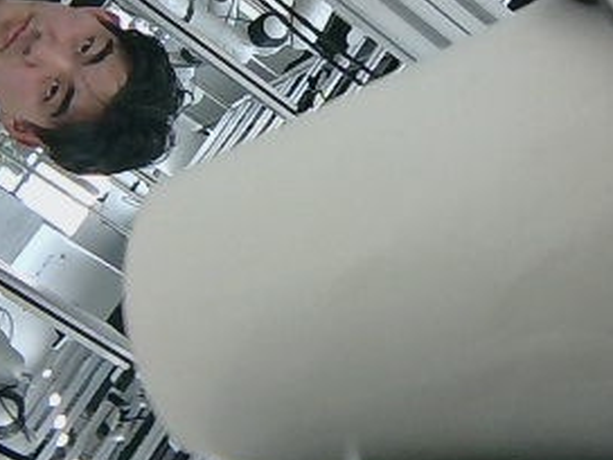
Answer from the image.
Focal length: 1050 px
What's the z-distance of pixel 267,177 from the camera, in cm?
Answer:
13.0 centimetres
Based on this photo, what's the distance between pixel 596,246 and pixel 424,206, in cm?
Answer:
2.0 centimetres
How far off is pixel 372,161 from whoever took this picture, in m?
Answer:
0.120 metres
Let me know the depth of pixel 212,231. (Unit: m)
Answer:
0.132 metres
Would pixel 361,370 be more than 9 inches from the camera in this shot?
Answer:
No
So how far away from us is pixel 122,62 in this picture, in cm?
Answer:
131.9 centimetres
